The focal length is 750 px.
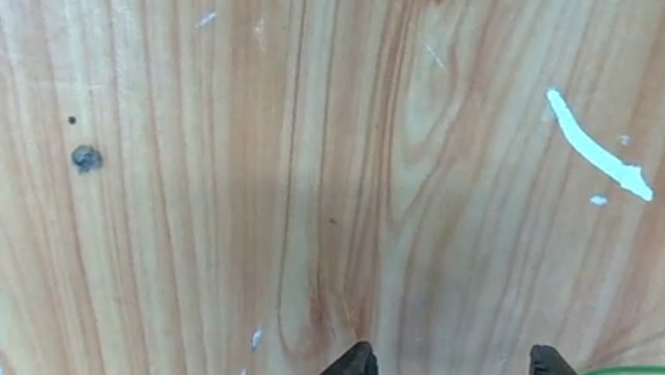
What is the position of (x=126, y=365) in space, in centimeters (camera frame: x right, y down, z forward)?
(-3.9, 3.5, 15.4)

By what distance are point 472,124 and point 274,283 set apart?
0.160ft

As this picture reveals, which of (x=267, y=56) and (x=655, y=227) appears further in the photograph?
(x=655, y=227)

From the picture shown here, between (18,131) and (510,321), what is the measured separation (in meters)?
0.098

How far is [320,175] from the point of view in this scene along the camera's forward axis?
0.140 metres

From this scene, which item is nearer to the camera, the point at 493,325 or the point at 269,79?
the point at 269,79

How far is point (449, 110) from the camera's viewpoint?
0.136m

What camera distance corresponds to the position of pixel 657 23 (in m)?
0.132

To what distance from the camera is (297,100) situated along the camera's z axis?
0.134m

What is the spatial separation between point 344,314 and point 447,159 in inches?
1.52

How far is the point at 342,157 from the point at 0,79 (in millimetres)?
54

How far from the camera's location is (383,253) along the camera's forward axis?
14.8 centimetres

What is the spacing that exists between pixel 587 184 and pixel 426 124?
0.036 meters

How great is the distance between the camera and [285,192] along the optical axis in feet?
0.463

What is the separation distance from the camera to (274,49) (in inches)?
5.11

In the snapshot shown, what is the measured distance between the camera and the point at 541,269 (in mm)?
152

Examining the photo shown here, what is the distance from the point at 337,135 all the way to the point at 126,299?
5.0 centimetres

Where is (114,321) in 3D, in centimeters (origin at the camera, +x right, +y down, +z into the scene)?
(-4.0, 2.6, 15.0)

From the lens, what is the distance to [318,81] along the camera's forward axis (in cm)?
13.2

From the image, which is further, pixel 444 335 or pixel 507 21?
pixel 444 335

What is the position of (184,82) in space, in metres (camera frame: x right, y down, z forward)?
(-0.023, -0.017, 0.131)
